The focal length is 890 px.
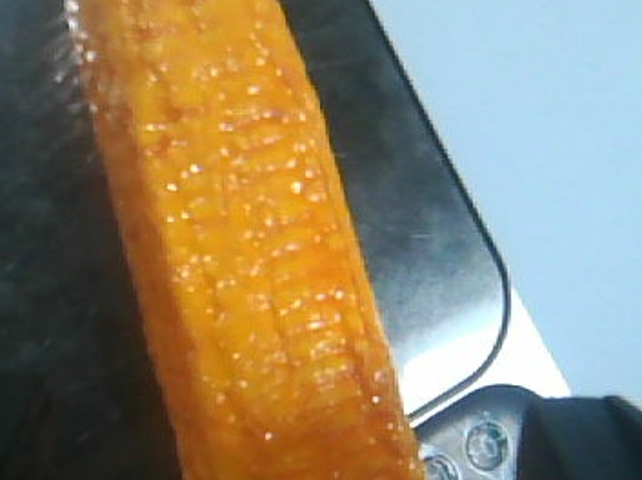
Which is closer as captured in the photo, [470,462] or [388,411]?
[388,411]

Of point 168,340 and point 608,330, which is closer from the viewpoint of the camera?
point 168,340

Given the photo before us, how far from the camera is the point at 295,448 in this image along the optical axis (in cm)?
13.4

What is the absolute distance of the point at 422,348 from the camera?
0.19 m

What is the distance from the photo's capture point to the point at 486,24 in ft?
0.79

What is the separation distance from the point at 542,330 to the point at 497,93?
6.4 centimetres

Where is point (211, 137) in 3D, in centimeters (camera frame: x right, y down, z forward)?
(-1.7, -1.6, 13.8)

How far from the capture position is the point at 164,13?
0.14 metres

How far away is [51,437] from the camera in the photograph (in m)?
0.11

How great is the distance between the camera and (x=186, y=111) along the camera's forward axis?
0.14 m

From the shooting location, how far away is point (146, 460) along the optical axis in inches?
6.62

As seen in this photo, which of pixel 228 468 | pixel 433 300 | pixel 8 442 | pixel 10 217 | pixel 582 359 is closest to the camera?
pixel 8 442

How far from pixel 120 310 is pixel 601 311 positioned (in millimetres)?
134

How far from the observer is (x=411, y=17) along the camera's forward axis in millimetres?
235

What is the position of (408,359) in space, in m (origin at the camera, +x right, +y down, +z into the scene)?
(0.018, 0.025, 0.185)

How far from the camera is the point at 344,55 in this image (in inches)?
7.35

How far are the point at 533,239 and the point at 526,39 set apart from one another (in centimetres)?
5.5

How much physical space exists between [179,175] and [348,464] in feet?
0.17

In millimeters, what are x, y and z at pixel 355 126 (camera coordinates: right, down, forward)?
(7, -24, 186)

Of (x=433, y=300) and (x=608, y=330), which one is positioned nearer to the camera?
(x=433, y=300)

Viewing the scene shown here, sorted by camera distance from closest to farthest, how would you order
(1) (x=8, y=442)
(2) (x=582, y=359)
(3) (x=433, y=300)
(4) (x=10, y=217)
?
(1) (x=8, y=442) → (4) (x=10, y=217) → (3) (x=433, y=300) → (2) (x=582, y=359)

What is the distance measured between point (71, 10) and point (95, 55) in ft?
0.04
